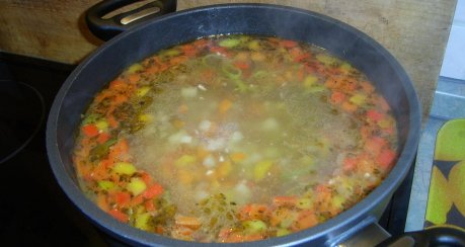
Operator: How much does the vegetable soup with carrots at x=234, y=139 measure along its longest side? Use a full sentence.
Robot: The actual length of the vegetable soup with carrots at x=234, y=139 is close to 24.5 cm.
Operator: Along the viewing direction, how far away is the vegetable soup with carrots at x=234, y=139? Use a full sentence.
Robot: The vegetable soup with carrots at x=234, y=139 lies at roughly 53.6 cm from the camera.
